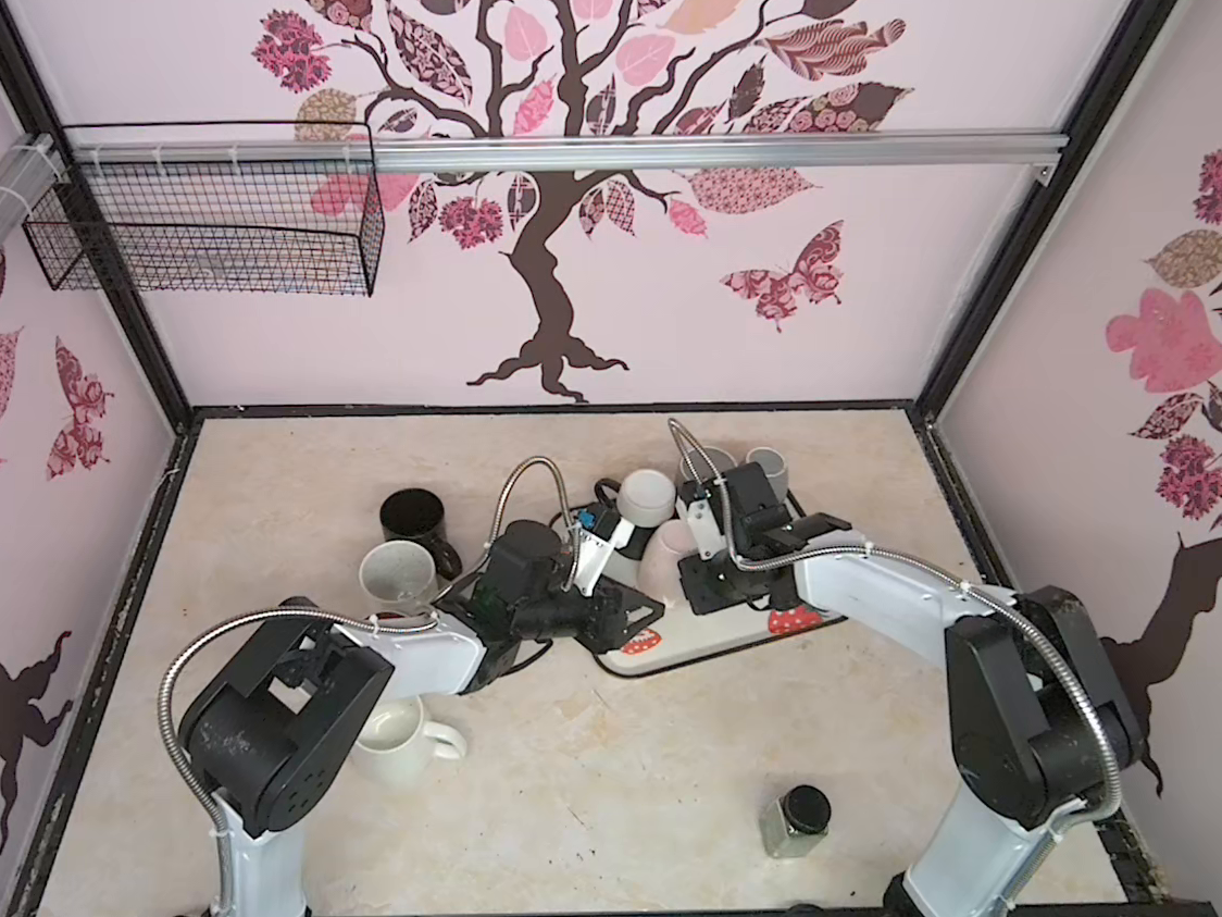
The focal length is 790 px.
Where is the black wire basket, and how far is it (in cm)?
(170, 207), 96.2 cm
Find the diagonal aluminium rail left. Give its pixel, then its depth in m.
(33, 170), 0.845 m
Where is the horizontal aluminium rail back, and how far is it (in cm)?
(526, 151), 94.5 cm
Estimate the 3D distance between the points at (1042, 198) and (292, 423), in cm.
106.3
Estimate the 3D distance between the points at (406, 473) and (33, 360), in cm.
47.5
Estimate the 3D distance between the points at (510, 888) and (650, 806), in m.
0.172
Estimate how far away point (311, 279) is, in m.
0.892
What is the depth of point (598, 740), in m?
0.904
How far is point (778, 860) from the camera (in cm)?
81.8
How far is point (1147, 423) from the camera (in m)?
0.857
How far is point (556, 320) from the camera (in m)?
1.169
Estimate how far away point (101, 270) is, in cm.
101.7
